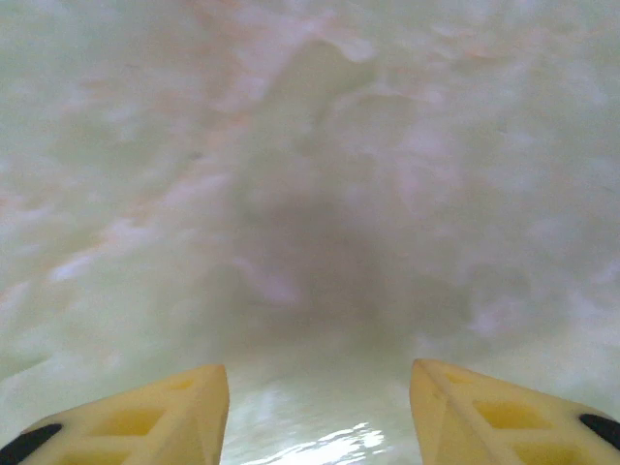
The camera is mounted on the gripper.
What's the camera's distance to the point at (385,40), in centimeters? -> 14.1cm.
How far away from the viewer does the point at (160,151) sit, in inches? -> 5.4in.
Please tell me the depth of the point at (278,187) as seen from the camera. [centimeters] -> 13.7cm.
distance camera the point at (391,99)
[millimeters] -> 139mm.
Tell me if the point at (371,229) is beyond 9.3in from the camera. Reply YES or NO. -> NO.
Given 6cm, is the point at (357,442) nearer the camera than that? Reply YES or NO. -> NO.
